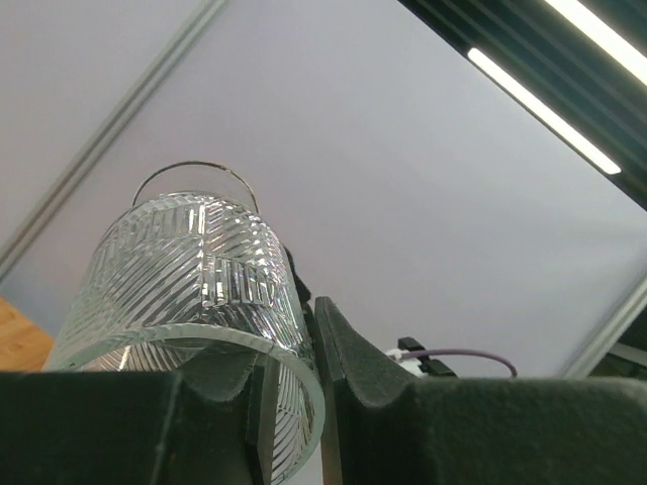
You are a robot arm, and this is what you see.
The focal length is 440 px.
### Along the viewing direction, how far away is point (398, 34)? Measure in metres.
0.867 metres

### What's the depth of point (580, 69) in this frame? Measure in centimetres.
233.4 centimetres

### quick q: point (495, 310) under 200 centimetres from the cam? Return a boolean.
true

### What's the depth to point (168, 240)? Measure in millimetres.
113 millimetres

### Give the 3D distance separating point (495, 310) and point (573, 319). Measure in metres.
0.159 metres

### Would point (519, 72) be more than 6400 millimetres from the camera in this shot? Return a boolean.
false

